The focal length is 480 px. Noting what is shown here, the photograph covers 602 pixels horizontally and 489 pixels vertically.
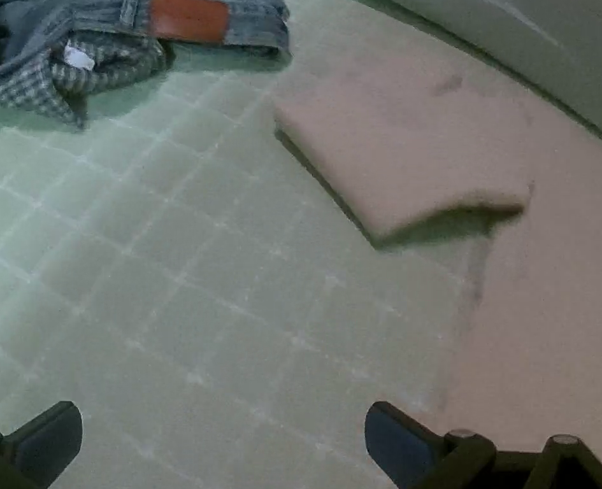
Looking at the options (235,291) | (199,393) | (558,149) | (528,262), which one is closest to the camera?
(199,393)

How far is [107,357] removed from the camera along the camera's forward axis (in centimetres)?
23.4

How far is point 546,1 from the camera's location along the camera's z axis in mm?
398

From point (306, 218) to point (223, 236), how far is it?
2.23 inches

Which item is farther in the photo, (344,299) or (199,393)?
(344,299)

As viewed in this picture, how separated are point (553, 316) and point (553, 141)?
21.9cm

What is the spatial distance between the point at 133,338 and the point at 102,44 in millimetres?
250

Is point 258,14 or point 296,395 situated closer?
point 296,395

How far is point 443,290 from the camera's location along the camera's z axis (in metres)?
0.302

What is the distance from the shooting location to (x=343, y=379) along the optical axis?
0.254 meters

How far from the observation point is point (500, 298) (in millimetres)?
308

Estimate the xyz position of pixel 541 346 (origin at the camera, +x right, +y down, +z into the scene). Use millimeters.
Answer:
(169, 65, 292)

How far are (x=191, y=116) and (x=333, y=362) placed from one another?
8.52 inches

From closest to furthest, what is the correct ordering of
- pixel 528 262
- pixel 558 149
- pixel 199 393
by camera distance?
pixel 199 393
pixel 528 262
pixel 558 149

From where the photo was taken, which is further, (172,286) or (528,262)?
(528,262)

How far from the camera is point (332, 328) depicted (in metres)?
0.271

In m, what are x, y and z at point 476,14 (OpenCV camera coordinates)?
(0.205, -0.259, 0.462)

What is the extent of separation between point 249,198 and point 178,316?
97 millimetres

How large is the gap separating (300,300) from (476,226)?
15.6cm

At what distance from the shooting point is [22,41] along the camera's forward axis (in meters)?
0.311

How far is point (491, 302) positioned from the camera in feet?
1.000

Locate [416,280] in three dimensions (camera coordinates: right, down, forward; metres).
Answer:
(0.076, 0.022, 0.302)

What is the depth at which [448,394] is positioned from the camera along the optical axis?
26.0 centimetres
